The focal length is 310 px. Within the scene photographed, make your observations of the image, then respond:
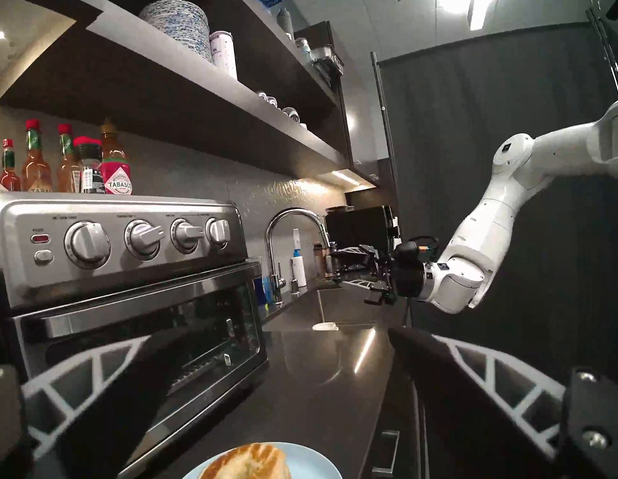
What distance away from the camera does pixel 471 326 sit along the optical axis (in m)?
1.017

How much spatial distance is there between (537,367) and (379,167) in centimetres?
224.5

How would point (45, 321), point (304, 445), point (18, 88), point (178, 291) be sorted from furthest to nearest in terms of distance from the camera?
1. point (18, 88)
2. point (304, 445)
3. point (178, 291)
4. point (45, 321)

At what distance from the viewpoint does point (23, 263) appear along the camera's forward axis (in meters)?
0.230

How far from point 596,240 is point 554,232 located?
0.150 metres

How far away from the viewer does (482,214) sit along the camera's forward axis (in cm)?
62.2

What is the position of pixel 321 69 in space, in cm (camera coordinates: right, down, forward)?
(7.1, -88.3, 157.5)

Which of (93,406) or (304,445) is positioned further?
(304,445)

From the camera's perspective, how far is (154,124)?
759 millimetres

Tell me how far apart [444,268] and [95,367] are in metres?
0.614

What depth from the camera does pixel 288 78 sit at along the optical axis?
4.555 ft

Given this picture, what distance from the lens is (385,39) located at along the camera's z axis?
9.867ft

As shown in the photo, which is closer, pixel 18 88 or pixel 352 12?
pixel 18 88

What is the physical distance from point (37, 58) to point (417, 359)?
0.639 metres

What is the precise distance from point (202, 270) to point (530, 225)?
3.353ft

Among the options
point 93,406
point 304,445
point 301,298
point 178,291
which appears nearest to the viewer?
point 93,406

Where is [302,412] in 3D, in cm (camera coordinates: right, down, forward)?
(-0.8, 26.8, 46.0)

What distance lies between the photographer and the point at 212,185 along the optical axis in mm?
1104

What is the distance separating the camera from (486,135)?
3.307 feet

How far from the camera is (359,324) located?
90.6 centimetres

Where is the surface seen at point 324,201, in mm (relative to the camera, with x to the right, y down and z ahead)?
(121, -290, 2325)

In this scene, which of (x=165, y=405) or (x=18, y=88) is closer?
(x=165, y=405)

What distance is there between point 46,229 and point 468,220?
0.689m
